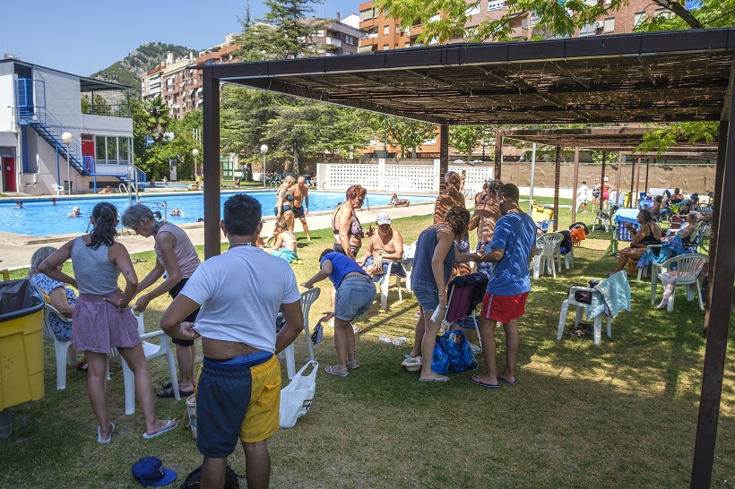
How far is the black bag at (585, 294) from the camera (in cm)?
662.9
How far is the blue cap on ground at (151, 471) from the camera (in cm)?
339.1
